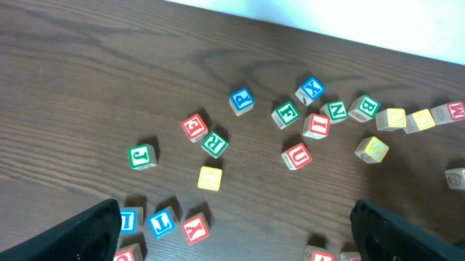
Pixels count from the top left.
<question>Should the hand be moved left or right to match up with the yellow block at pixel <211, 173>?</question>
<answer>Left!</answer>
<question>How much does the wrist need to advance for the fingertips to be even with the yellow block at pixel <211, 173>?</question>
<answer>Roughly 0.203 meters.</answer>
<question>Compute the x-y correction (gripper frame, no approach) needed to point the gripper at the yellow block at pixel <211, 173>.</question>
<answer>0.033 meters to the left; 0.130 meters down.</answer>
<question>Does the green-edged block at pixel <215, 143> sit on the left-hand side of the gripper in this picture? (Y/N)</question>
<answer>Y</answer>
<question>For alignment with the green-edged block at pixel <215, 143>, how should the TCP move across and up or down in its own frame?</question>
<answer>0.027 meters to the left; 0.097 meters down.</answer>
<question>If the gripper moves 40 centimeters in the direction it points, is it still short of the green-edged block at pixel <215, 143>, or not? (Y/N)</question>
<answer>N</answer>
